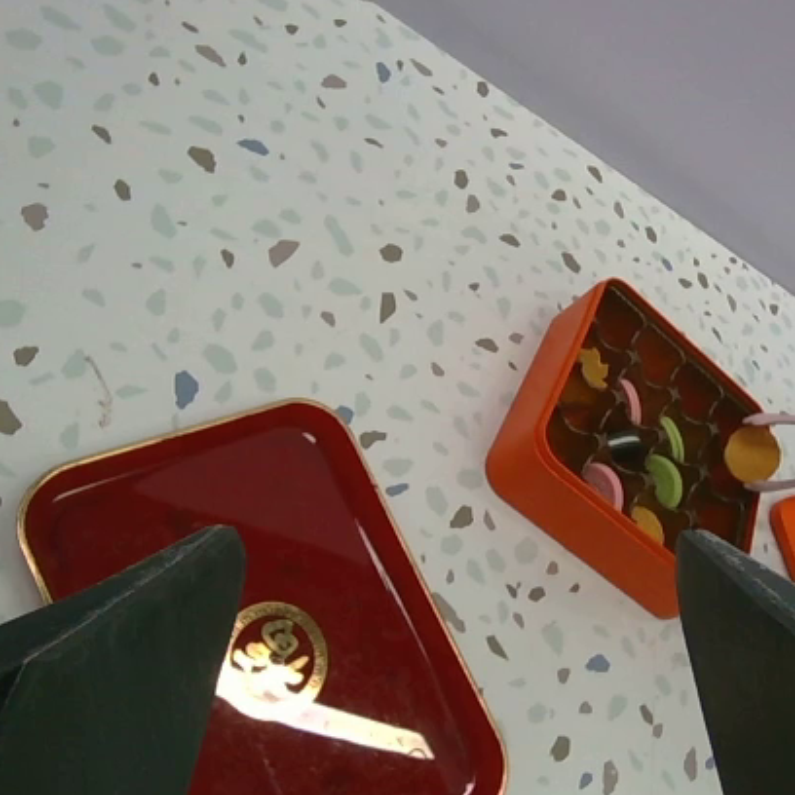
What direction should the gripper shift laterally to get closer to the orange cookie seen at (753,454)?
right
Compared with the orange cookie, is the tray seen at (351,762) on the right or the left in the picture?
left
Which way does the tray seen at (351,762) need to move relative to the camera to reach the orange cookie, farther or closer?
farther
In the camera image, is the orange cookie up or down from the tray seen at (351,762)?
up
